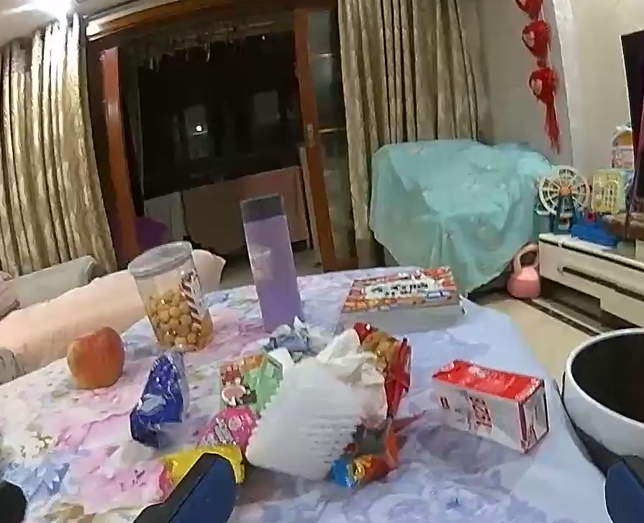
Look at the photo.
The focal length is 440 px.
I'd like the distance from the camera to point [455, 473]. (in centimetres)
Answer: Approximately 27.3 centimetres.
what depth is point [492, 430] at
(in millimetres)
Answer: Approximately 290 millimetres.
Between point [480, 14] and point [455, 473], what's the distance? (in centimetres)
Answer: Approximately 327.7 centimetres.
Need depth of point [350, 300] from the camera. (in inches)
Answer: Approximately 24.9 inches.
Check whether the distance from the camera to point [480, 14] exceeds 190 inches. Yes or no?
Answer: No.
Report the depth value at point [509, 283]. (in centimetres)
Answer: Approximately 200.5 centimetres.
